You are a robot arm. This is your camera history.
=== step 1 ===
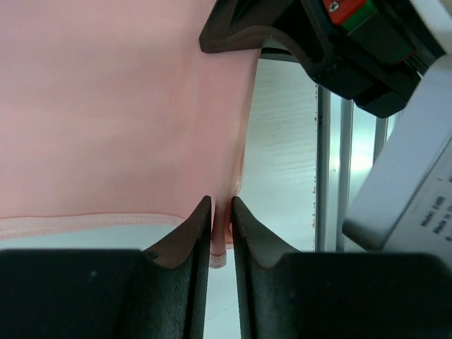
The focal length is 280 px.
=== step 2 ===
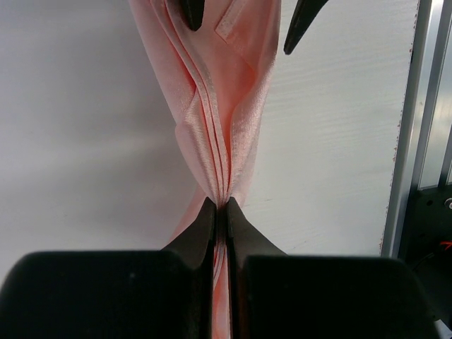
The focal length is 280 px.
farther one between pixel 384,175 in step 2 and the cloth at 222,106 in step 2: pixel 384,175 in step 2
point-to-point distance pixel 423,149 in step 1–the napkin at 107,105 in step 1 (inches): 6.9
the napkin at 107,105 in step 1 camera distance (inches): 7.1
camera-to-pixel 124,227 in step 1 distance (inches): 8.4
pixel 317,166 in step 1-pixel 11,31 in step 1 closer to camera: pixel 11,31 in step 1
